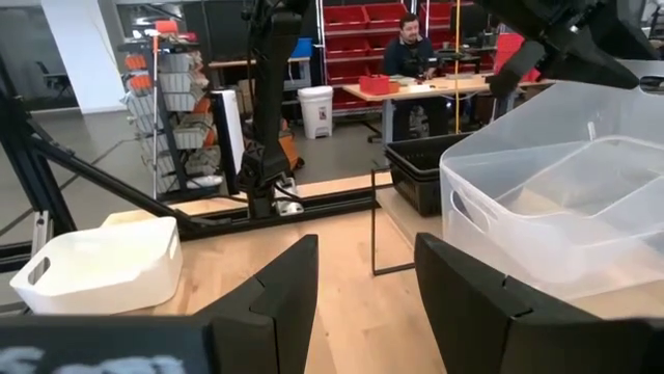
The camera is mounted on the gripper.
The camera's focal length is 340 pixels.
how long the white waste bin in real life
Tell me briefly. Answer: I'd put the white waste bin at 0.55m.
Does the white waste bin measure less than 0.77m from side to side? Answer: yes
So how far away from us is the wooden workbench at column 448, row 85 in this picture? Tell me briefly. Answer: It's roughly 2.55m from the lens.
